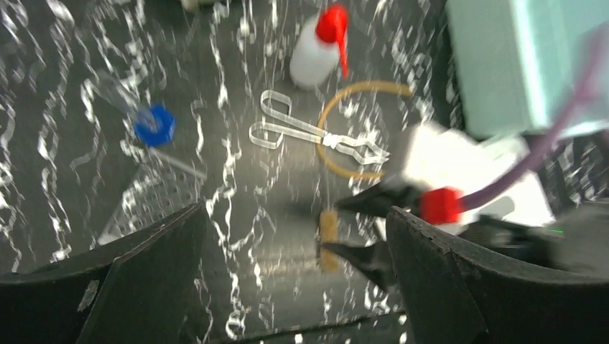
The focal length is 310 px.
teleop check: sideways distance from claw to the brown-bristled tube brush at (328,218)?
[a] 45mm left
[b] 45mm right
b
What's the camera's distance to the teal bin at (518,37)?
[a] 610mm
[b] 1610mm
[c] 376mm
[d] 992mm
c
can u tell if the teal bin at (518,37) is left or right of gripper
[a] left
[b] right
b
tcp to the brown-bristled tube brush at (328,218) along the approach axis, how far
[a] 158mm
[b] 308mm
a
